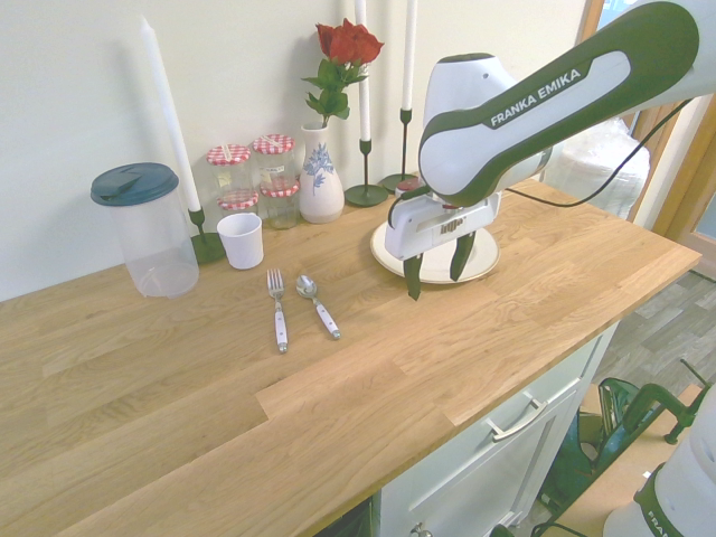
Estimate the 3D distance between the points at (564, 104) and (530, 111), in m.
0.03
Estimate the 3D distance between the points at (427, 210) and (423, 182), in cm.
3.8
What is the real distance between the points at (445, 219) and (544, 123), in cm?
26.7
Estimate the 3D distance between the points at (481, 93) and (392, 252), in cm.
22.7
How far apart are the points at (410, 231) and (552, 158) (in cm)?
19.3
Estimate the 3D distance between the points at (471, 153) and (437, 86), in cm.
14.7
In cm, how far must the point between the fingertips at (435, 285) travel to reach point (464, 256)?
6.6
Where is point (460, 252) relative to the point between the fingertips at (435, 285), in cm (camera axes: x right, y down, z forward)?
3.6, -5.4, -1.7
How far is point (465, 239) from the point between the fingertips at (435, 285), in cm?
9.1
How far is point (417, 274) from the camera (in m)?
0.66
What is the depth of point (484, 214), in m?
0.67
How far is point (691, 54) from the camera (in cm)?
29.5
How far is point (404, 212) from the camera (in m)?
0.58
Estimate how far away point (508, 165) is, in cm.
40.3
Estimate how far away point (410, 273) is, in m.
0.67
